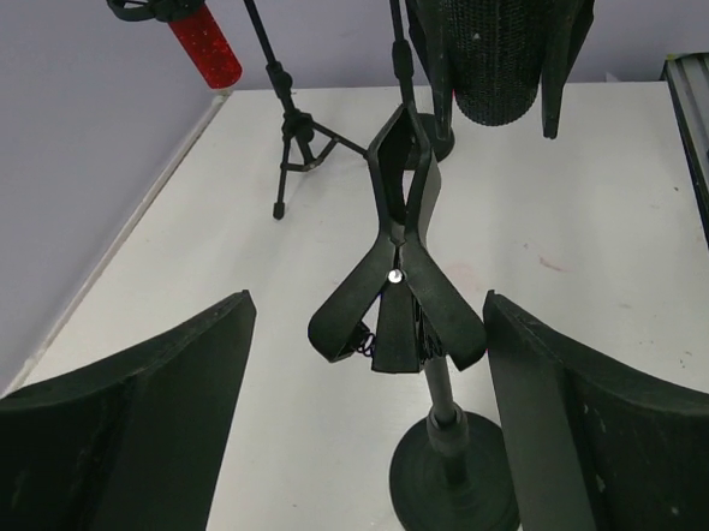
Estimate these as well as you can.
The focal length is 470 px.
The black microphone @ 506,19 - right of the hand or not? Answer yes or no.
Yes
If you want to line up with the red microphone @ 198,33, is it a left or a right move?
left
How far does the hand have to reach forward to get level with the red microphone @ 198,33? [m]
0.339
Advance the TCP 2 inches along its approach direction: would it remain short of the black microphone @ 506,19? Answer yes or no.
Yes
